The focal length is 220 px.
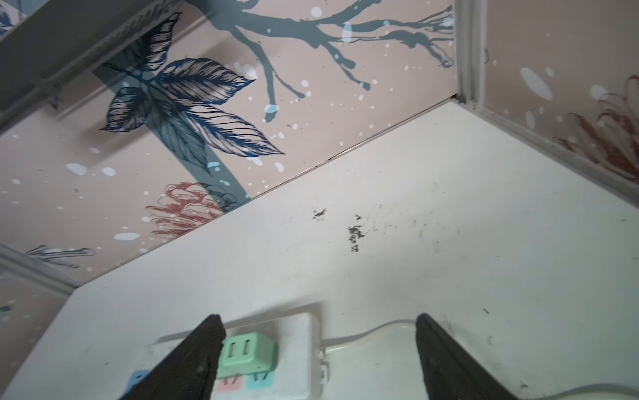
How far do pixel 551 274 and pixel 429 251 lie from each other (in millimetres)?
112

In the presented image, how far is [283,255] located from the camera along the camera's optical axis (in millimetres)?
395

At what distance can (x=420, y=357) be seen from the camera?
89 millimetres

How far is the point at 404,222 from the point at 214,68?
17.24 inches

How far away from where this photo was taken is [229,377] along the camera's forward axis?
260 mm

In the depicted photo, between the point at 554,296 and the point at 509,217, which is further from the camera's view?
the point at 509,217

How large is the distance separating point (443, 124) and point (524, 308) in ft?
1.070

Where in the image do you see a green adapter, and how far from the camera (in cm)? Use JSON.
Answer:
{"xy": [247, 349], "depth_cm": 22.9}

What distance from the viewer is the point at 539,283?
223 millimetres

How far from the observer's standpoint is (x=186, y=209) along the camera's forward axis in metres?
0.606

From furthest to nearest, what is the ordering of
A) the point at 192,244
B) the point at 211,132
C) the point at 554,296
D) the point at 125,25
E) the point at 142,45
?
the point at 192,244 → the point at 211,132 → the point at 142,45 → the point at 125,25 → the point at 554,296

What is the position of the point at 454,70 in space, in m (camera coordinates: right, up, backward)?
(0.293, 0.254, -0.482)

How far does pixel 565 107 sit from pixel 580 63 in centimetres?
6.1

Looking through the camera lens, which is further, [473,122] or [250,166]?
[250,166]

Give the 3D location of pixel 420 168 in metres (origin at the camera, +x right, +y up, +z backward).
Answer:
(0.176, 0.045, -0.389)

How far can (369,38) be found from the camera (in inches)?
17.05

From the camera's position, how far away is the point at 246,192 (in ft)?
1.964

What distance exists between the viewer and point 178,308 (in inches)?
16.63
